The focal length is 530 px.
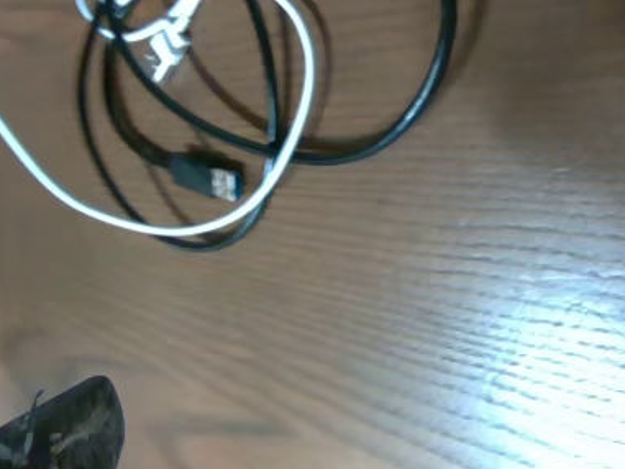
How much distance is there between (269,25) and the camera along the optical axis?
197mm

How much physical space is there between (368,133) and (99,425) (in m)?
0.120

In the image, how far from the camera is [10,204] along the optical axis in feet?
1.236

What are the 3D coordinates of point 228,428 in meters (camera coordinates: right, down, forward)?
(-0.039, 0.093, 0.261)

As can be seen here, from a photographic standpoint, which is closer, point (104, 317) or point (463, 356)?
point (463, 356)

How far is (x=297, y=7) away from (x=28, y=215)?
25.6 centimetres

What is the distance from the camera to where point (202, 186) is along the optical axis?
0.762ft

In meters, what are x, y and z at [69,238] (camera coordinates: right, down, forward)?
(-0.141, 0.002, 0.330)

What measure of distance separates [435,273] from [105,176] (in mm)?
196

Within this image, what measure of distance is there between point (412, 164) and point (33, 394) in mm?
363

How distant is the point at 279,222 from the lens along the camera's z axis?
0.699 feet

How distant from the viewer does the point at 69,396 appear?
3.46 inches

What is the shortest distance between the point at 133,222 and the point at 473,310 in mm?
181

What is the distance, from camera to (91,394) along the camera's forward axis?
0.092 metres

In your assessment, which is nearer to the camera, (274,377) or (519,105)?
(519,105)

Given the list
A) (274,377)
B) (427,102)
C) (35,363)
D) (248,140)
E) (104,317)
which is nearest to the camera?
(427,102)

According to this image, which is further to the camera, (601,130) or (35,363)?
(35,363)

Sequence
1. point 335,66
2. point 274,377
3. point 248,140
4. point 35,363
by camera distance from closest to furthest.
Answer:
point 335,66, point 248,140, point 274,377, point 35,363

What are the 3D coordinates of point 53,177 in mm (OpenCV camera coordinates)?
(-151, -33, 330)

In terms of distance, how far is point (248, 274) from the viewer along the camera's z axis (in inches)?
9.09

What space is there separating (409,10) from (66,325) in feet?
0.970

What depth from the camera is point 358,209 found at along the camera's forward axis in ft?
0.611

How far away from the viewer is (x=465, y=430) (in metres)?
0.174
